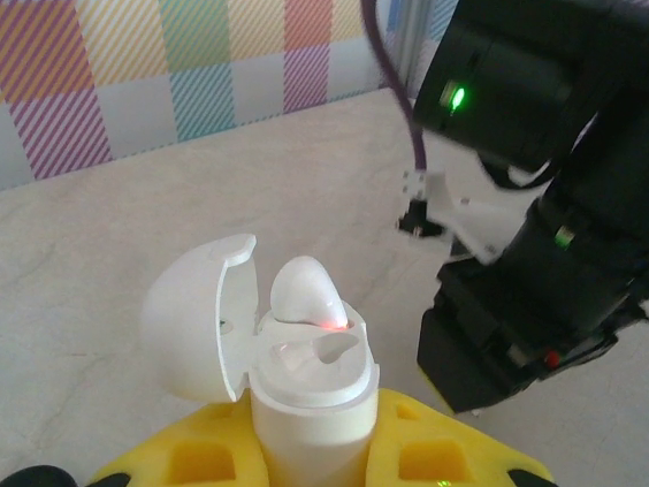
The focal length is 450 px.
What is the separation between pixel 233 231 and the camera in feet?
1.447

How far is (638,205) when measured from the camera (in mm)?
176

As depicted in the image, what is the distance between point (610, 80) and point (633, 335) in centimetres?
29.9

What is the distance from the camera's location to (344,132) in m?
0.631

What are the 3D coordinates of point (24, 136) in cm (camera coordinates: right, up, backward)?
(-31.8, 11.4, -47.0)

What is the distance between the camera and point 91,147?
1.711 ft

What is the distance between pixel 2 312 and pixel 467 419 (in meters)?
0.355

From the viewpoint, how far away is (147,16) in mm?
493

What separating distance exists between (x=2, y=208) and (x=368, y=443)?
497 millimetres

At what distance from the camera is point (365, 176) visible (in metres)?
0.544

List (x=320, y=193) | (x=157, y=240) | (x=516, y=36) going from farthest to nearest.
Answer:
(x=320, y=193)
(x=157, y=240)
(x=516, y=36)

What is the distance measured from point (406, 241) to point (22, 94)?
0.416 meters

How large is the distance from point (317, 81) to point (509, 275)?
55.9 cm

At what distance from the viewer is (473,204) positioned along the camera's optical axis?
11.17 inches

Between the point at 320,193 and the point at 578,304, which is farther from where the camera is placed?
the point at 320,193

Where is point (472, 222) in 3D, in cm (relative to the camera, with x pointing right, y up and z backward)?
(8.5, 1.2, -26.1)

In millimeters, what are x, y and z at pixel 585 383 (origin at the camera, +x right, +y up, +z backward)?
(194, -105, -336)

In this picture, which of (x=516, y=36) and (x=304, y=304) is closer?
(x=304, y=304)

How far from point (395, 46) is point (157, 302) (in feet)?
2.658

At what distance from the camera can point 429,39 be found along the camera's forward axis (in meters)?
0.765

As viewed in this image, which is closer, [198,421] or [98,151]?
[198,421]

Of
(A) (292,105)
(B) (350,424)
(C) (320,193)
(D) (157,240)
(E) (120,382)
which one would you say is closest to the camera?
(B) (350,424)

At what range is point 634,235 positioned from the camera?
182mm
